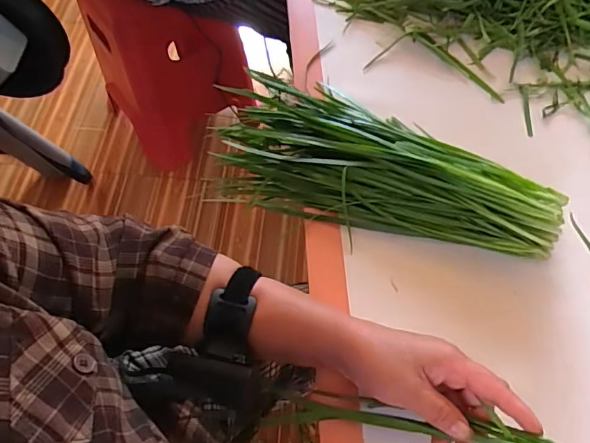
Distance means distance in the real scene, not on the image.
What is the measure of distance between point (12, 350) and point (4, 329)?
0.012 metres

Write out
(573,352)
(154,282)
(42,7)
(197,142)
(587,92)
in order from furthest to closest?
(197,142) → (42,7) → (587,92) → (573,352) → (154,282)

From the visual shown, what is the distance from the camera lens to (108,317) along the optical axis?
13.45 inches

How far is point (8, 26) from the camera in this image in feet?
2.247

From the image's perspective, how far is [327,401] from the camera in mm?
372

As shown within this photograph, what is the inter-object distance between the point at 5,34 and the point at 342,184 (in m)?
0.572

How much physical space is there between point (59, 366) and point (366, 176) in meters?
0.297

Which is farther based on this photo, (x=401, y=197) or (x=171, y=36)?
(x=171, y=36)

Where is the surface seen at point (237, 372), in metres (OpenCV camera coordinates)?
(-0.044, 0.116, 0.358)

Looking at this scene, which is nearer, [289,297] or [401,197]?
[289,297]

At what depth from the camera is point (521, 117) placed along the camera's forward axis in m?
0.507

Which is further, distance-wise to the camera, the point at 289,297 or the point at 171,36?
the point at 171,36

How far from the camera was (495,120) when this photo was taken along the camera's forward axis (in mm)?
506

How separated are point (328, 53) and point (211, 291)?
334 mm

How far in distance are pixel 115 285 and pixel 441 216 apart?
285 millimetres

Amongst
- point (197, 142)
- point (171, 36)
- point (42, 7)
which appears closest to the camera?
point (42, 7)

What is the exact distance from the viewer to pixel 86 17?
107.9 centimetres

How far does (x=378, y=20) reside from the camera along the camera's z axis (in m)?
0.575

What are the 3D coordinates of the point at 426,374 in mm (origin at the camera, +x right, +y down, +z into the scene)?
(91, 106, 322)

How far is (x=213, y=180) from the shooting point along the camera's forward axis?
50.29 inches

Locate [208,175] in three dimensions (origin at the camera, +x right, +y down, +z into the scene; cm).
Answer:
(-24.1, -12.7, 129.1)

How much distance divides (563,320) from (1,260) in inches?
17.07

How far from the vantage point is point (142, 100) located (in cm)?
118.4
